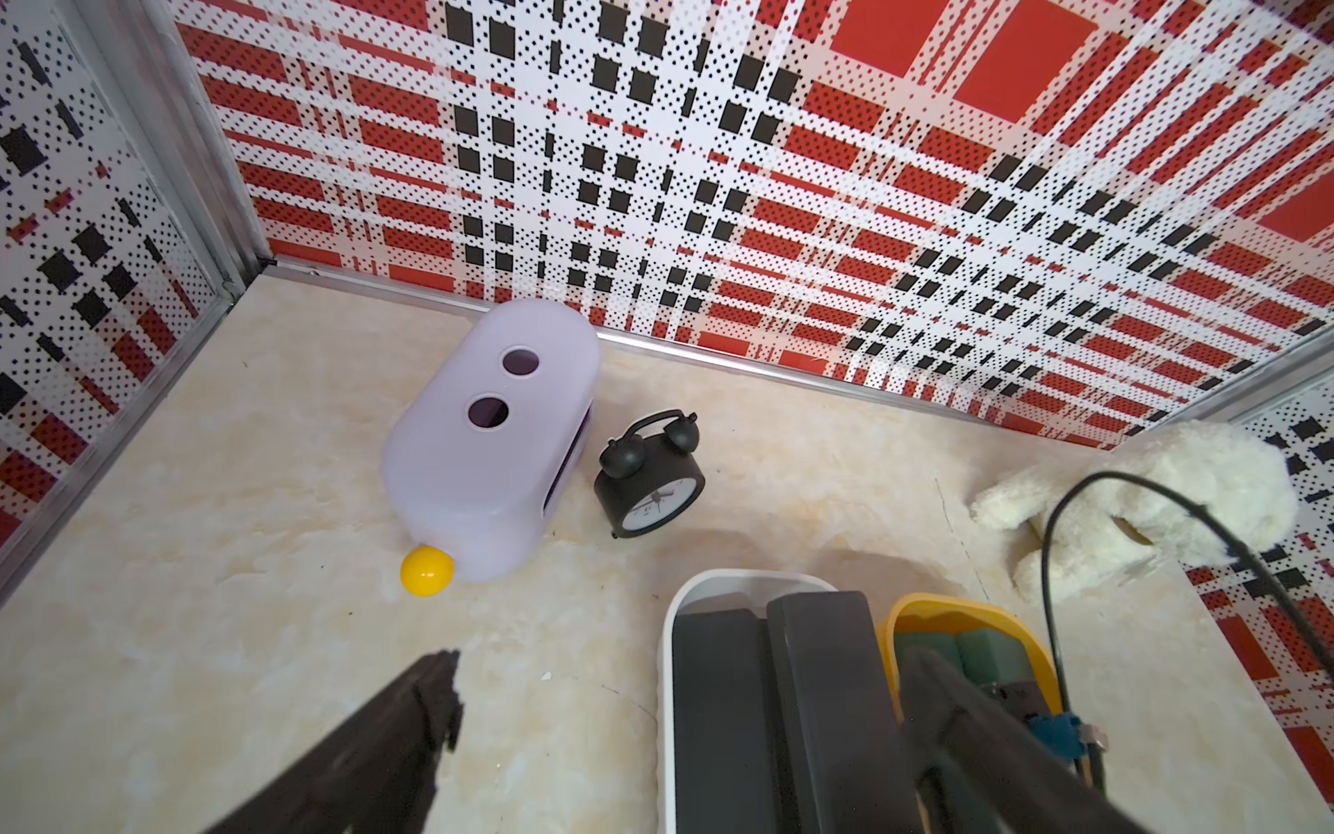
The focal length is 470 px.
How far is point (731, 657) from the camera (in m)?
0.333
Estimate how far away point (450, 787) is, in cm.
29.0
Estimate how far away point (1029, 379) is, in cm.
65.5
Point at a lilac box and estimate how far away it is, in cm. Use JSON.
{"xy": [491, 449], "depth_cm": 30.2}
